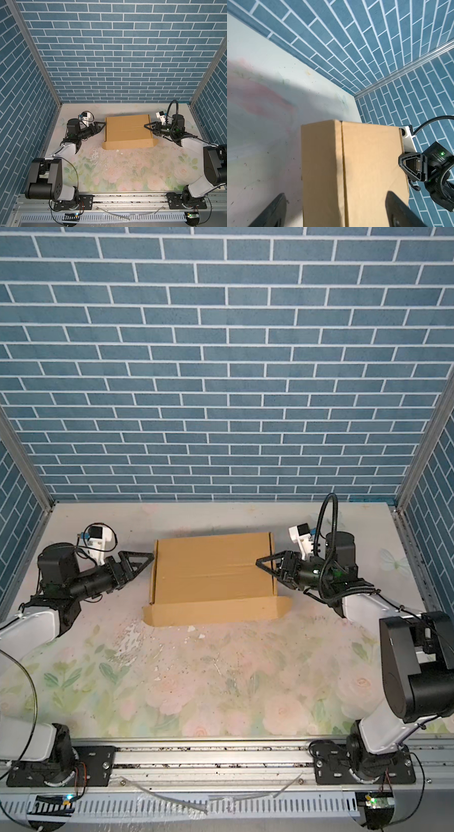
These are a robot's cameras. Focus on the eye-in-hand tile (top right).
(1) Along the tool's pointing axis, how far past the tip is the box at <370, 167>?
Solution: 5.9 cm.
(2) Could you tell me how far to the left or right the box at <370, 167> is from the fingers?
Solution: 4.7 cm right.
